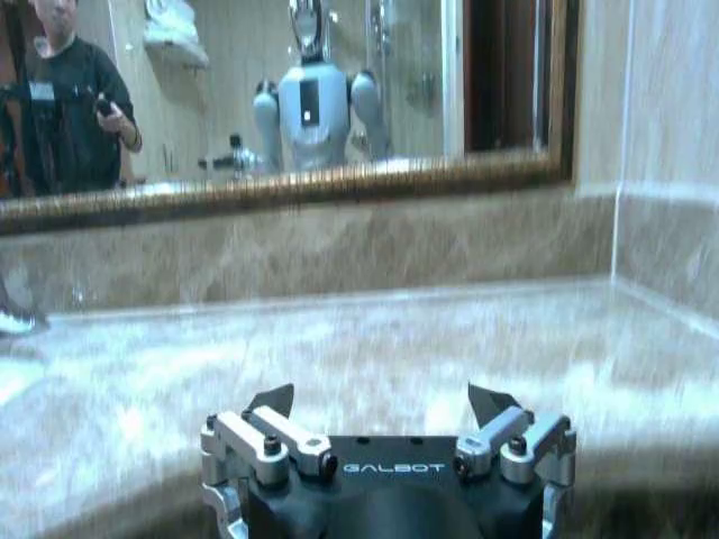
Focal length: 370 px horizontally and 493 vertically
What's the distance from my viewpoint to the marble counter at (371, 338)? Round it.
Answer:
20 inches
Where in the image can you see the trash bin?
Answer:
This photo doesn't show any trash bin.
Check whether the spot at (180, 204) lies at a greater depth than the spot at (583, 302). (yes/no)
Answer:
yes
